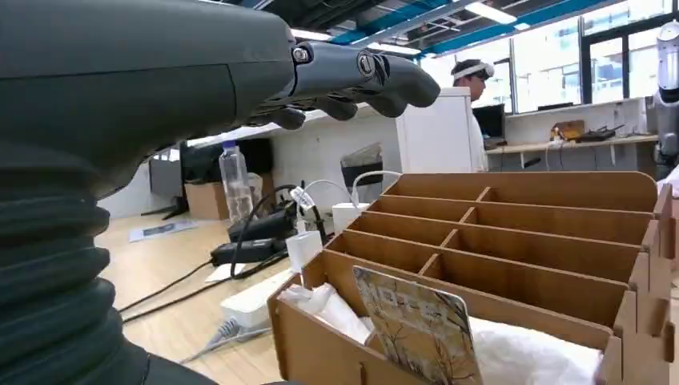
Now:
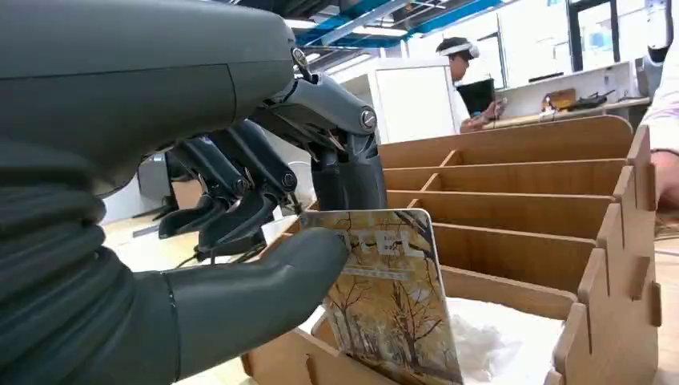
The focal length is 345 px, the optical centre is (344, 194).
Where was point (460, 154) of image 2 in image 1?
[494, 191]
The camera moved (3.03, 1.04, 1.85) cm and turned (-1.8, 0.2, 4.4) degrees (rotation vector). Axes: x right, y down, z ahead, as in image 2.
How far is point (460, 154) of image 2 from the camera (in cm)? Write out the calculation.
Same point in image 1: (494, 191)
Lens distortion: small
Without the rotation = (494, 191) rotated by (1.8, -0.2, -4.4) degrees = (492, 169)
Parallax in x = 492 − 460 = 32 px
Pixels from centre = 492 − 344 = 148 px
Depth = (focal length × move right − pixels from centre × move ahead) ÷ parallax = (345 × 3.03 − 148 × 1.85) ÷ 32 = (1045.35 − 273.8) ÷ 32 = 771.55 ÷ 32 = 24.1 cm
